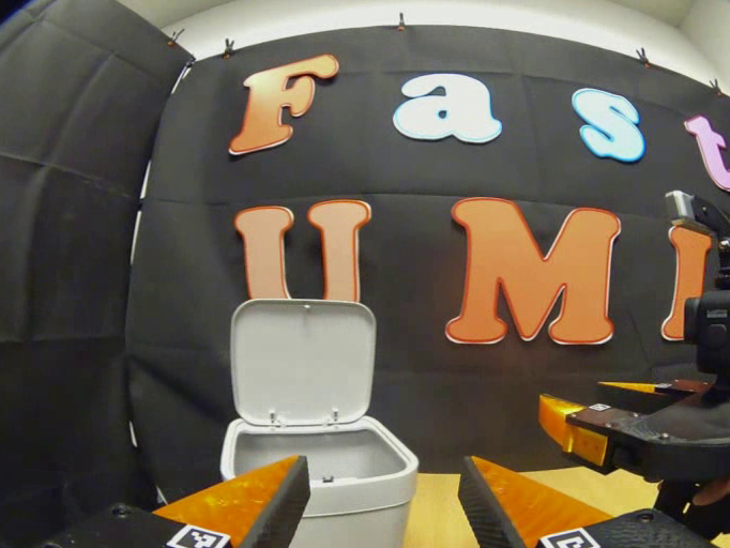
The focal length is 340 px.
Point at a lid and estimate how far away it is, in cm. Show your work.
Location: (303, 340)
Edges: (231, 362), (373, 362)
Apparent span = 373 - 231 = 142 px
Physical span ≈ 21.8 cm
Depth = focal length × physical span / apparent span = 340 × 21.8 / 142 = 52.2 cm
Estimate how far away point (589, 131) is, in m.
0.636
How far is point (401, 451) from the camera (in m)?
0.399
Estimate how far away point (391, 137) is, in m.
0.734
